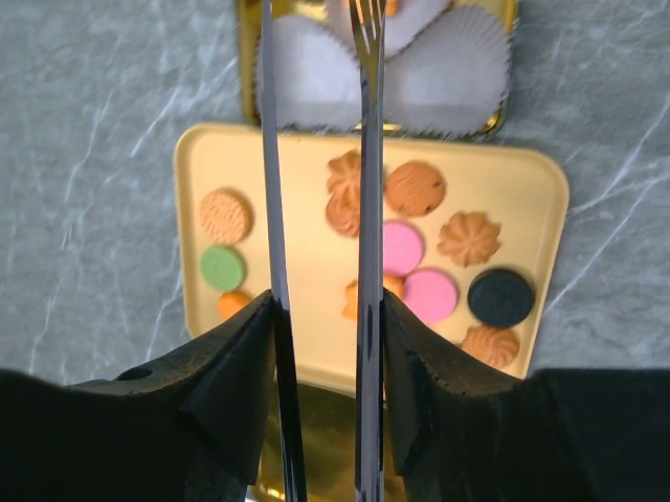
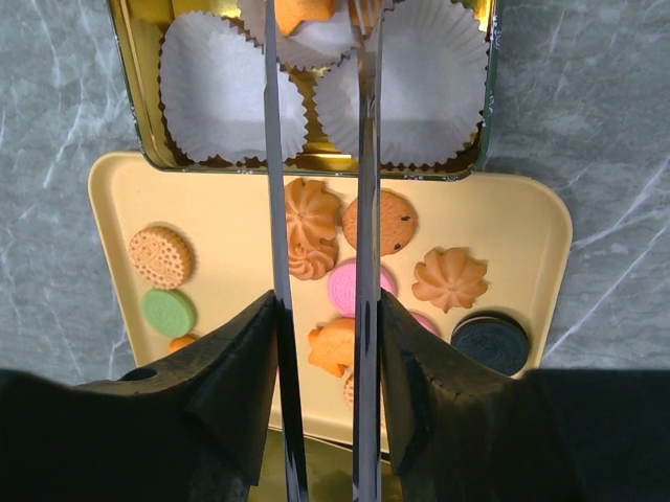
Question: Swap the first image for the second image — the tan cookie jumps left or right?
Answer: left

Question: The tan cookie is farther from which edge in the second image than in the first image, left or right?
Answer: right

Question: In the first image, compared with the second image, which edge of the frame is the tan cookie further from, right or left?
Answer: left

